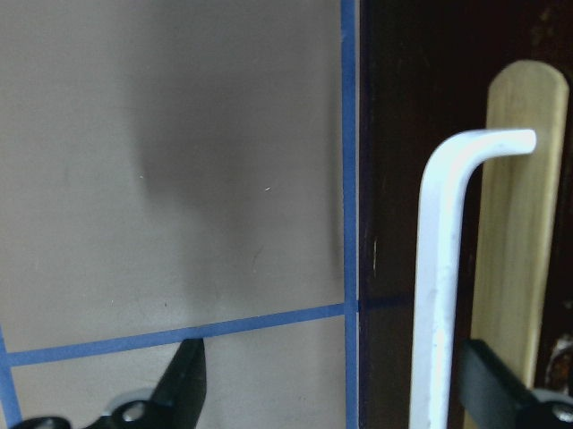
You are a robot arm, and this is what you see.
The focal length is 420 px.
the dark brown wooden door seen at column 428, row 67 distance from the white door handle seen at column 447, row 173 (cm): 10.5
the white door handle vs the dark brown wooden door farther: dark brown wooden door
